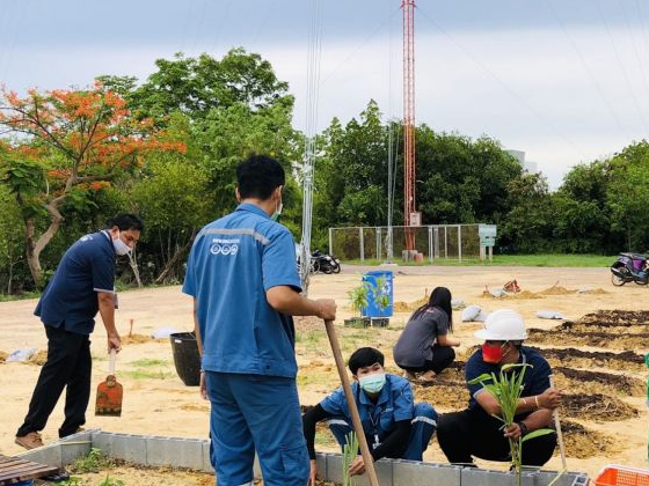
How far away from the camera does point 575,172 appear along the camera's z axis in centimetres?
3847

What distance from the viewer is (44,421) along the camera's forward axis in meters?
6.26

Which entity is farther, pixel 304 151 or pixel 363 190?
pixel 363 190

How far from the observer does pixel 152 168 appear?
26.0m

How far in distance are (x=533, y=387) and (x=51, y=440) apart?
365 centimetres

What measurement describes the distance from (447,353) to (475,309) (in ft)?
21.1

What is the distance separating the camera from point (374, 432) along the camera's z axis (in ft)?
17.5

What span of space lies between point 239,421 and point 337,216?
123 ft

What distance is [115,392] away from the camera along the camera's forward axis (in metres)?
6.78

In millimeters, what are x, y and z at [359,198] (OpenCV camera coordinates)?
(1610, -1986, 39888)

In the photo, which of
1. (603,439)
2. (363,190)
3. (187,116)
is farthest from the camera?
(363,190)

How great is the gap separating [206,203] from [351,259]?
40.4ft

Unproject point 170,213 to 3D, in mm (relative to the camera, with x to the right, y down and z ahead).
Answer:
(-4368, -826, 26153)

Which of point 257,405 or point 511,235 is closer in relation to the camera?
point 257,405

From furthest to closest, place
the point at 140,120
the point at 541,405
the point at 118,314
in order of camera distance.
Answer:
the point at 140,120 → the point at 118,314 → the point at 541,405

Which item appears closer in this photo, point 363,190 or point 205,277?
point 205,277

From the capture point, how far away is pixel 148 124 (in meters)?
25.4

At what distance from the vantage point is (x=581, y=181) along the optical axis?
125 ft

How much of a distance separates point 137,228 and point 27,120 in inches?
653

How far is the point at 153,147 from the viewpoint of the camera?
23730 mm

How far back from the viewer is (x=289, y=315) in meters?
3.79

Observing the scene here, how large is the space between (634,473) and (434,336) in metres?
3.24

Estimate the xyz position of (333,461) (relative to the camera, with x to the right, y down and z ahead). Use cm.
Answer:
(5, 137, 550)
